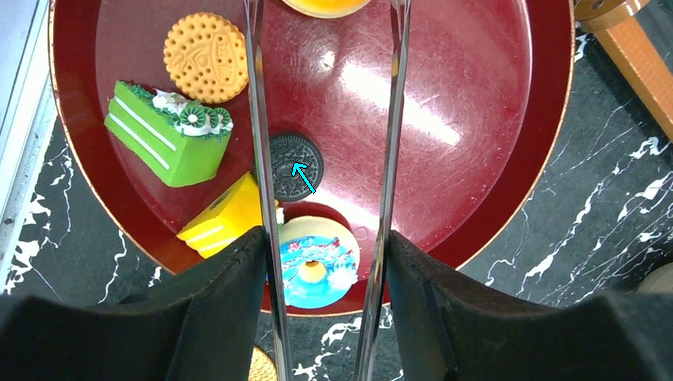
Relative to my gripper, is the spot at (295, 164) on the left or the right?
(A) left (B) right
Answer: (A) left
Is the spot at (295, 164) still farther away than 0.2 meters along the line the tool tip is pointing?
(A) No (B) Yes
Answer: (A) No
